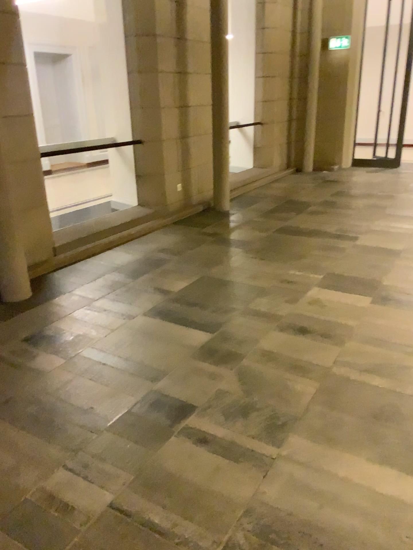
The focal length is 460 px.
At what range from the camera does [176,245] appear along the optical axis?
4.72 meters

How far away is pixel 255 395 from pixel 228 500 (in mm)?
683

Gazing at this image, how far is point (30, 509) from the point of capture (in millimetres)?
1707

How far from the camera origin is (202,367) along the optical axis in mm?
2600

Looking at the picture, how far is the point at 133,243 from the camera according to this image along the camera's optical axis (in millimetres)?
4793

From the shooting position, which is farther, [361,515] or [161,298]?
[161,298]

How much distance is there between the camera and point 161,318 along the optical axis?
3178 mm

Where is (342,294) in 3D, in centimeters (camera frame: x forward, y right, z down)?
(347, 104, 19)

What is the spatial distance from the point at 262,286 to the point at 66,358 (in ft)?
5.45

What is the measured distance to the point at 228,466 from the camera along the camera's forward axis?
6.18ft

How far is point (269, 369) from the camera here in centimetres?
256

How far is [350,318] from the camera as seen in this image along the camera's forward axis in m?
3.11

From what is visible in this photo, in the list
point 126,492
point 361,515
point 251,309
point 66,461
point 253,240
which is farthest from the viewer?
point 253,240

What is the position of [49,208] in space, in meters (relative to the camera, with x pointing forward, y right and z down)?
(4.71, -1.61, -0.63)

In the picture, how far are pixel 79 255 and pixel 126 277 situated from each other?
0.75 m

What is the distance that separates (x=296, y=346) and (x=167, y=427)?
104 cm

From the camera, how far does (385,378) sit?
244 cm

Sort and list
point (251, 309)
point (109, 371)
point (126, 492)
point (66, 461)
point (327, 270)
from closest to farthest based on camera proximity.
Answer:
point (126, 492)
point (66, 461)
point (109, 371)
point (251, 309)
point (327, 270)

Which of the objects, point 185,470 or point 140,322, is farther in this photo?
point 140,322

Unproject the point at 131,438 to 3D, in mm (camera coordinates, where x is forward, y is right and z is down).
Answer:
(2049, -334, 762)

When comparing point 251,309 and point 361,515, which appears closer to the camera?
point 361,515

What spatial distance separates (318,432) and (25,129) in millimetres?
2876

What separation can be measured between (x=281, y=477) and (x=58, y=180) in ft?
12.7
